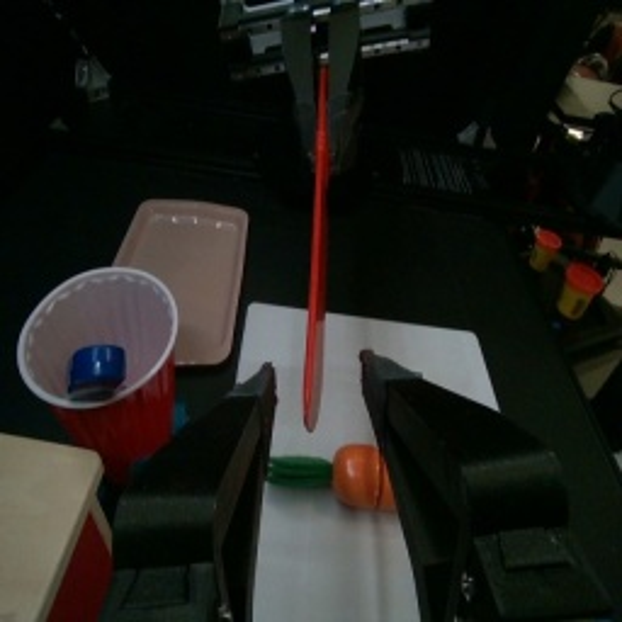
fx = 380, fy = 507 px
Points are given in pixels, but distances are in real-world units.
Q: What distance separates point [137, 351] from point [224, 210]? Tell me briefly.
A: Approximately 0.286 m.
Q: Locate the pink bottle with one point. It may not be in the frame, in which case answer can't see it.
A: can't see it
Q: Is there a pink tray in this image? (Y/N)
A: Y
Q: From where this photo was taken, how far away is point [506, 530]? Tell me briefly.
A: Its depth is about 0.071 m.
